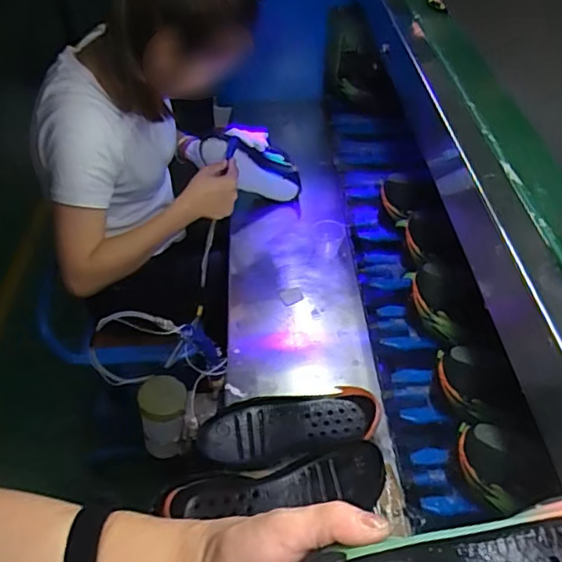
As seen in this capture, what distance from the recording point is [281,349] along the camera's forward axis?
3.127 feet

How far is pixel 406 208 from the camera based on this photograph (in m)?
1.13

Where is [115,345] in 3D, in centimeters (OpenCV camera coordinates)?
(-37.7, 14.8, 125.7)

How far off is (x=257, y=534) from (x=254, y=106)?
1.41 metres

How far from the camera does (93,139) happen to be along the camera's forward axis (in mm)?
885

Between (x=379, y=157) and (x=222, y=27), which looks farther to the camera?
(x=379, y=157)

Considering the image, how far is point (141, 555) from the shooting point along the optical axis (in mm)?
346

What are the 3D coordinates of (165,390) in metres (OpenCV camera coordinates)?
(-0.186, 0.176, 0.884)

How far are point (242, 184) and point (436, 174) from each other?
41.4 centimetres

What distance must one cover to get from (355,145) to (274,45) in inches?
14.53

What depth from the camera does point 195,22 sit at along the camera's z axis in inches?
31.75

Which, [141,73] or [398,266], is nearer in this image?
[141,73]

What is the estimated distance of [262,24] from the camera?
145.4 cm

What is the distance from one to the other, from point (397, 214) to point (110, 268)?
1.913ft

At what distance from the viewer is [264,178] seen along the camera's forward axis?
1.15 metres

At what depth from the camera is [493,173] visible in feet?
1.90

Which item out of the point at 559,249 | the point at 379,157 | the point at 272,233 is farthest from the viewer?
the point at 379,157

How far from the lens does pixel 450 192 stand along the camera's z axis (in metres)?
1.18

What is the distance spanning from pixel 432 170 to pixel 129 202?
25.09 inches

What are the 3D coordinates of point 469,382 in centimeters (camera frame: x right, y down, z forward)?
(27.8, 15.0, 81.1)

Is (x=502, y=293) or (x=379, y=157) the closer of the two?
(x=502, y=293)

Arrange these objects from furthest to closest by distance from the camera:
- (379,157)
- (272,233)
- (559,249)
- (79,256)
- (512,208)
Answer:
(379,157), (272,233), (79,256), (512,208), (559,249)

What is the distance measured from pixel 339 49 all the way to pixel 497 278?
2.617 feet
